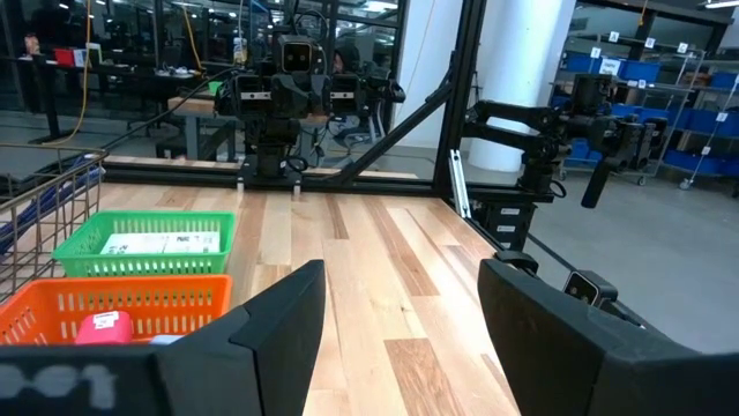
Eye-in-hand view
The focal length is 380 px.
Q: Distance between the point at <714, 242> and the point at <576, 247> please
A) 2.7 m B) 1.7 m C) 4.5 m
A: B
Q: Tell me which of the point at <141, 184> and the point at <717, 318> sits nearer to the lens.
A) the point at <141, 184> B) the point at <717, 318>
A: A
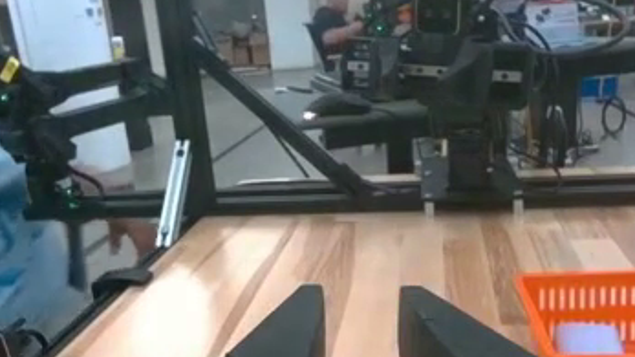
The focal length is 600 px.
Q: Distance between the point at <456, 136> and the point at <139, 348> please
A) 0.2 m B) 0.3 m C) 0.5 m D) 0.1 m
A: C
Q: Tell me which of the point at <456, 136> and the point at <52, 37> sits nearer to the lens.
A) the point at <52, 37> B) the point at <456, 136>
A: B
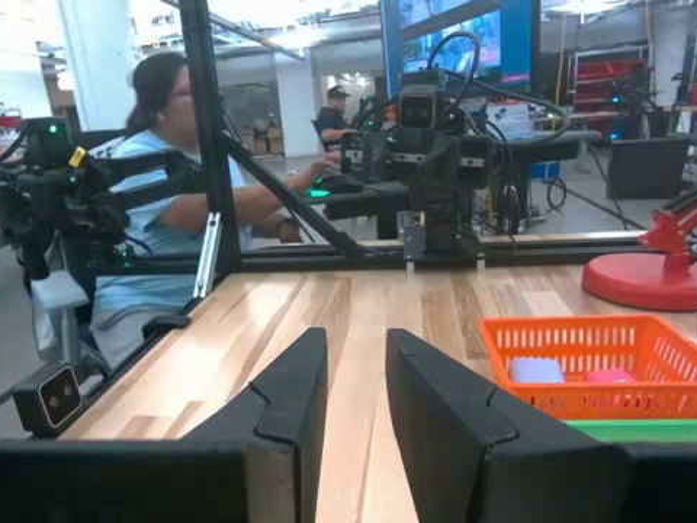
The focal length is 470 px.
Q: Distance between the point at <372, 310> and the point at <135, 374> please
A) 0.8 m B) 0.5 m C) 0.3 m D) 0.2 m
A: C
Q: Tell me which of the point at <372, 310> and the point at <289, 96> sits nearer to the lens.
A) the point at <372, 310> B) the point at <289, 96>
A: A
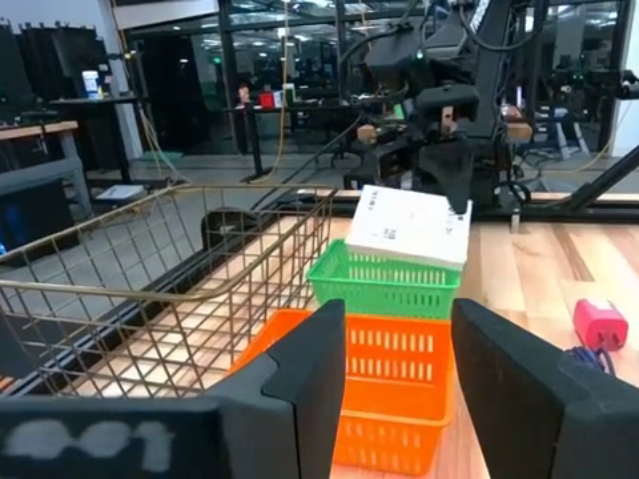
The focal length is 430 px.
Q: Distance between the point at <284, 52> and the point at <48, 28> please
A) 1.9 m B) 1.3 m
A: A
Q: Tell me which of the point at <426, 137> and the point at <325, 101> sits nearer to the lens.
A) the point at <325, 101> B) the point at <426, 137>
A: B
